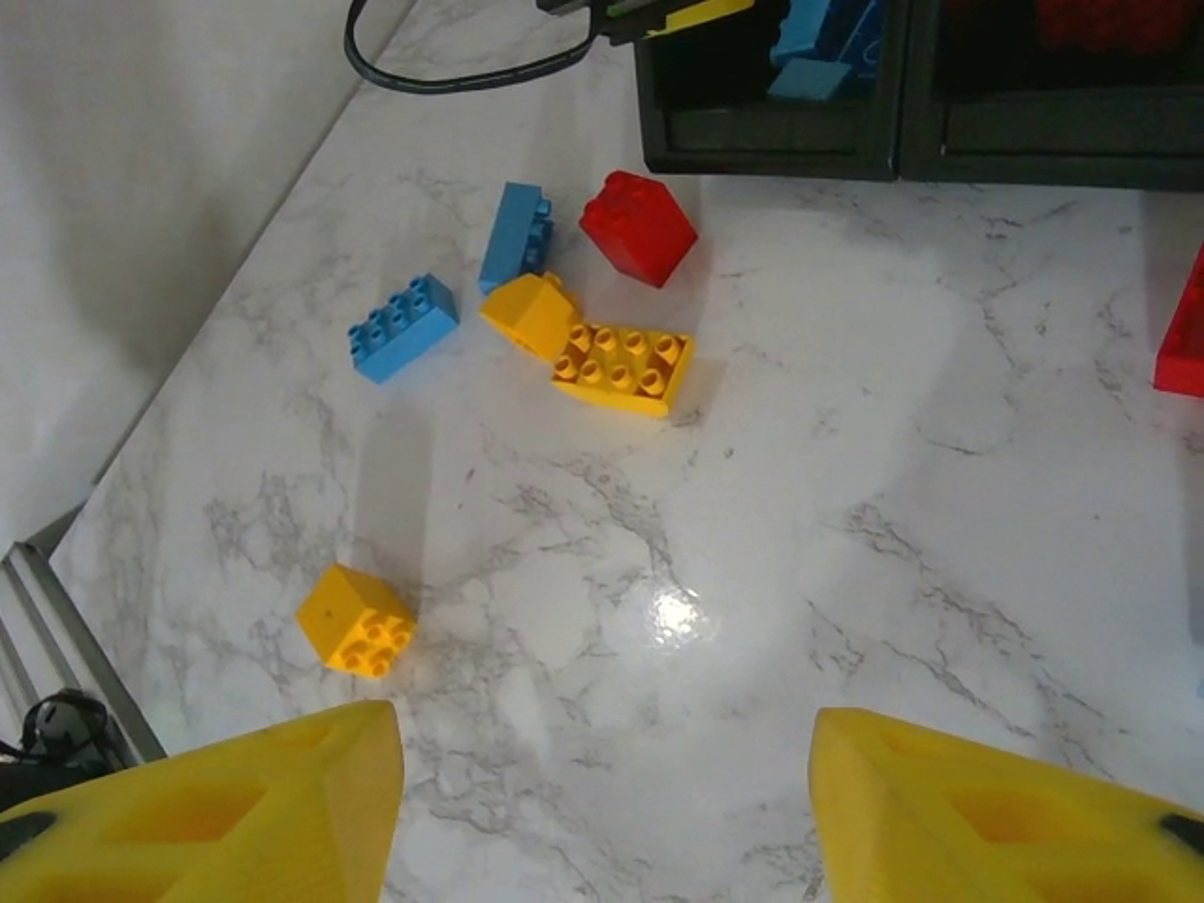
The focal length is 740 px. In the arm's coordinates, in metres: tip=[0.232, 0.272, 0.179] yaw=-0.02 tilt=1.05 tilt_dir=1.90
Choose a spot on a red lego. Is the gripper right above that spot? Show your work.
Red lego: pixel (633, 221)
Spot straight below the gripper: (890, 824)
Offset right in the picture ≈ -0.057 m
Offset up in the picture ≈ 0.235 m
Picture right, in the arm's axes = (cos(yaw), sin(yaw)) = (cos(-0.02), sin(-0.02)) = (1.000, -0.020)
Picture up, in the arm's axes = (-sin(yaw), cos(yaw)) = (0.020, 1.000)
Move = offset right × picture right + offset up × picture up = -0.057 × (1.000, -0.020) + 0.235 × (0.020, 1.000) = (-0.052, 0.236) m
Target = tip + move = (0.232, 0.272) + (-0.052, 0.236) = (0.180, 0.508) m
Distance to move = √((-0.052)² + 0.236²) = 0.242 m
Lined up (within 0.02 m)? 0.242 ≥ 0.02, so no
